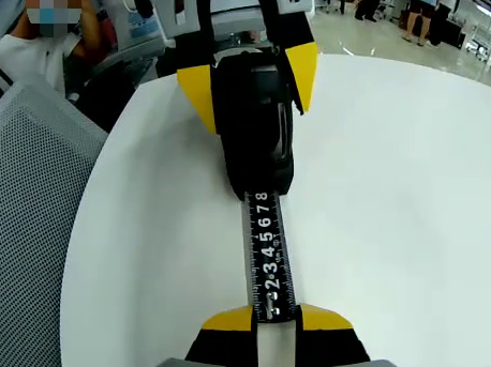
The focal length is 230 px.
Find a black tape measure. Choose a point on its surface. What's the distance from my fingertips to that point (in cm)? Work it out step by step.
Where the fingertips would meet: pixel (285, 305), depth ≈ 12.5 cm
Black tape measure: pixel (266, 239), depth ≈ 14.0 cm
Forward = object depth - fingertip depth = 14.0 - 12.5 = 1.5 cm
Right of the fingertips ≈ -1.2 cm
Down from the fingertips ≈ -3.9 cm
Total distance = √(forward² + right² + down²) = √(1.5² + (-1.2)² + (-3.9)²) = 4.3 cm
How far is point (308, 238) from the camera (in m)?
0.151
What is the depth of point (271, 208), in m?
0.153
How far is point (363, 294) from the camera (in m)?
0.129
